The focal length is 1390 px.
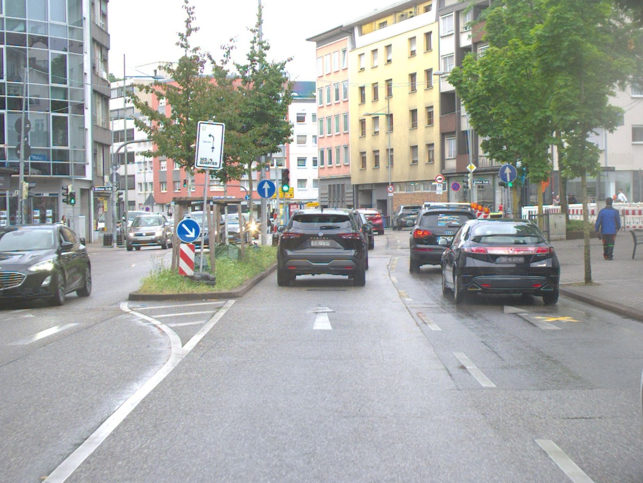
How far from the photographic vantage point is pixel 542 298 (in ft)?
74.7

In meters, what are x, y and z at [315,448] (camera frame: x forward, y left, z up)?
(8.93, 0.04, -1.32)

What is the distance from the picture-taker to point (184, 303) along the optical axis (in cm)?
2252

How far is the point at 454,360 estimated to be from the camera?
14.6m

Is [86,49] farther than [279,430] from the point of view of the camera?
Yes

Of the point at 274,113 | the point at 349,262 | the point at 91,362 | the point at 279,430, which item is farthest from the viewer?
the point at 274,113

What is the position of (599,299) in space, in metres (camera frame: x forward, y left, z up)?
(23.64, -4.75, -0.98)

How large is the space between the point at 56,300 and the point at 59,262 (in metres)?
0.83

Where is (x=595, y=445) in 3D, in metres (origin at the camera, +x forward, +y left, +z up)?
(9.16, -1.81, -1.34)

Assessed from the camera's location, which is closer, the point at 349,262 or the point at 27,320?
the point at 27,320

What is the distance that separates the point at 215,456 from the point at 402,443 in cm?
128

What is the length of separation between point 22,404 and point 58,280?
43.7ft

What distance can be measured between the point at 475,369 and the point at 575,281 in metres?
14.8

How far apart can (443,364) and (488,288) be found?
355 inches

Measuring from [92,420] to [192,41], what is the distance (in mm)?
16799

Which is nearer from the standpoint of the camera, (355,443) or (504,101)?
(355,443)

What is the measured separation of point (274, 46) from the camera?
3999 cm

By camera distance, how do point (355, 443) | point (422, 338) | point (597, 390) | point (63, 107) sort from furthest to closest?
point (63, 107) > point (422, 338) > point (597, 390) > point (355, 443)

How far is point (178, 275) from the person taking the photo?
81.2ft

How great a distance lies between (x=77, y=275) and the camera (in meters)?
24.4

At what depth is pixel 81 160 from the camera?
6840 cm

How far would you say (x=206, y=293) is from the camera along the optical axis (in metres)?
24.4

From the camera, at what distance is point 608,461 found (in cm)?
863
